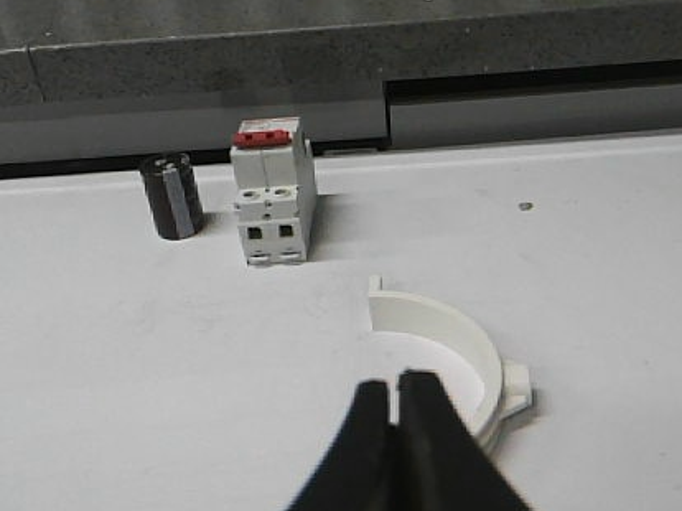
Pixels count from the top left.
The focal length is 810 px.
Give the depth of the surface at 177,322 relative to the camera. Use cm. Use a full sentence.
The camera sees the surface at 177,322 at a depth of 43.4 cm.
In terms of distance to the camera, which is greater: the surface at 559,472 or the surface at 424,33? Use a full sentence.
When the surface at 559,472 and the surface at 424,33 are compared by camera distance, the farther is the surface at 424,33.
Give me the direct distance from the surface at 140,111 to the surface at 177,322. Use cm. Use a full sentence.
In the real scene, the surface at 140,111 and the surface at 177,322 are separated by 20.1 cm, point to point.
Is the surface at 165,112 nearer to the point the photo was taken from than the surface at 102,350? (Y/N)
N
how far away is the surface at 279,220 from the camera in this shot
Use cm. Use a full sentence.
The range from the camera to the surface at 279,220 is 45.2 cm.
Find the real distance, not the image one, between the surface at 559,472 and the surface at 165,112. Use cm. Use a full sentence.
The distance from the surface at 559,472 to the surface at 165,112 is 37.7 cm.
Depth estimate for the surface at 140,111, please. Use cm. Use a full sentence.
The picture puts the surface at 140,111 at a depth of 57.3 cm.
